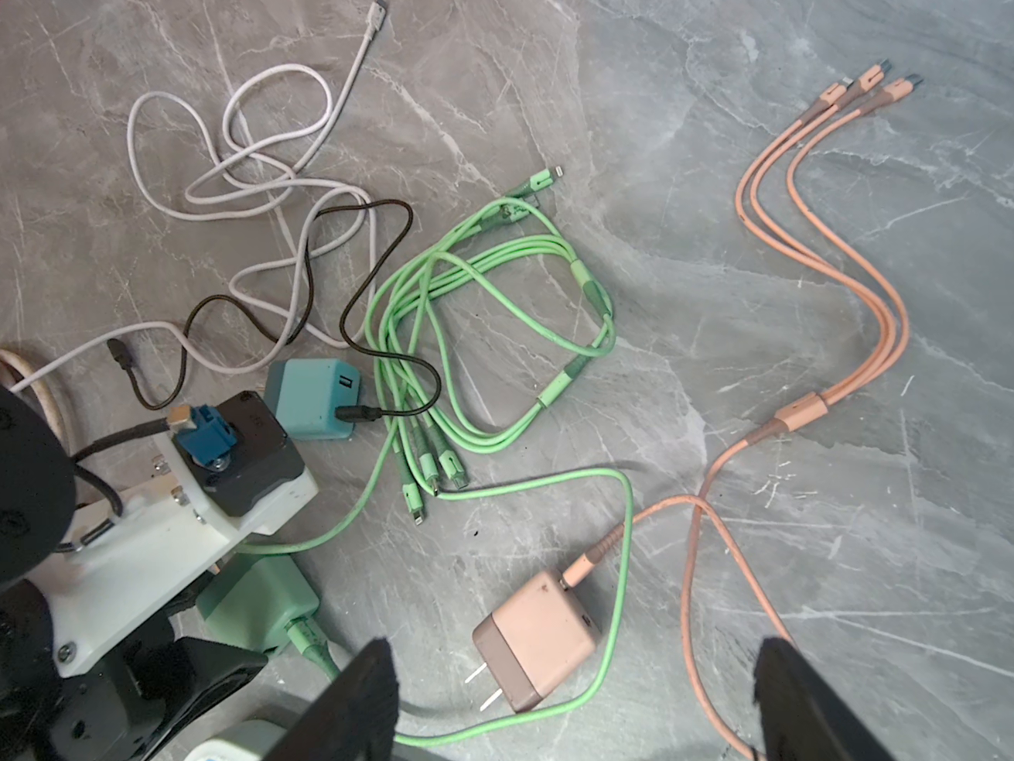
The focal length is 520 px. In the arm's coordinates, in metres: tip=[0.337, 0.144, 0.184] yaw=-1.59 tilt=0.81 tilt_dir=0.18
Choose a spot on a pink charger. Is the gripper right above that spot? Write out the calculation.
Pink charger: pixel (535, 638)
Going straight down, the gripper lands at: (642, 592)
Offset right in the image: about -0.047 m
Offset up in the image: about -0.017 m
Image right, in the arm's axes = (cos(yaw), sin(yaw)) = (cos(-1.59), sin(-1.59)) = (-0.019, -1.000)
Image up, in the arm's axes = (-sin(yaw), cos(yaw)) = (1.000, -0.019)
Move = offset right * image right + offset up * image up = -0.047 * (-0.019, -1.000) + (-0.017) * (1.000, -0.019) = (-0.016, 0.047) m
Target = tip + move = (0.337, 0.144) + (-0.016, 0.047) = (0.321, 0.191) m
Length of the move = sqrt((-0.016)^2 + 0.047^2) = 0.050 m
Lined up (within 0.02 m)? 0.050 >= 0.02, so no
